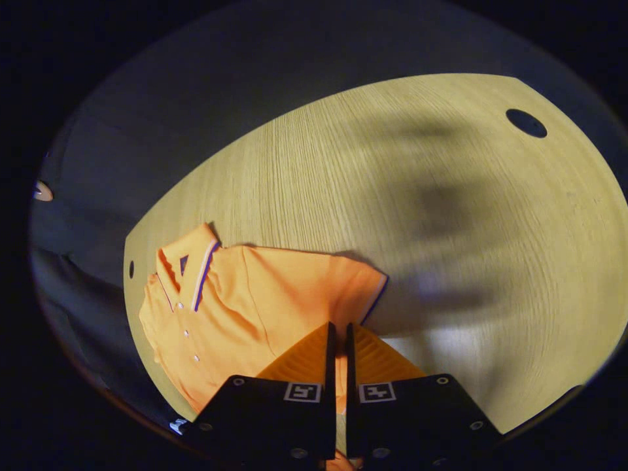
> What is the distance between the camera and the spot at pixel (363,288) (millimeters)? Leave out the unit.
145
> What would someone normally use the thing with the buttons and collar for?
Wearing on the upper body
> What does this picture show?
A gripper with black and orange parts is positioned over an orange polo shirt lying on a light wood-grain table.
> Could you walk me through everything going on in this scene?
An orange polo shirt with a striped collar lies on a light wood-grain table, with a two-fingered gripper reaching in from the bottom of the view. The gripper has black and orange parts and small square black-and-white markers. The tabletop has dark oval spots near its ends, and the surroundings are very dark.
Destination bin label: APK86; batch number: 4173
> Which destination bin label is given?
APK86
